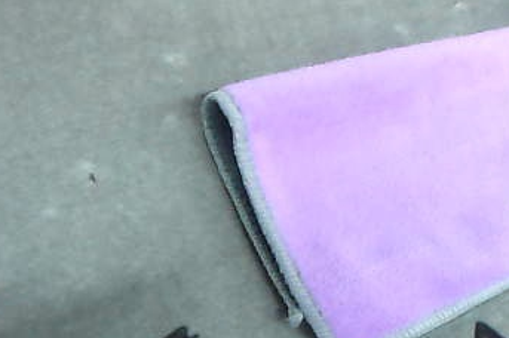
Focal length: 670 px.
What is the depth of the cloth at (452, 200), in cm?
32.1
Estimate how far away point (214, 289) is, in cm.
27.2
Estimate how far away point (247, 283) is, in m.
0.278
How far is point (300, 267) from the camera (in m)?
0.274
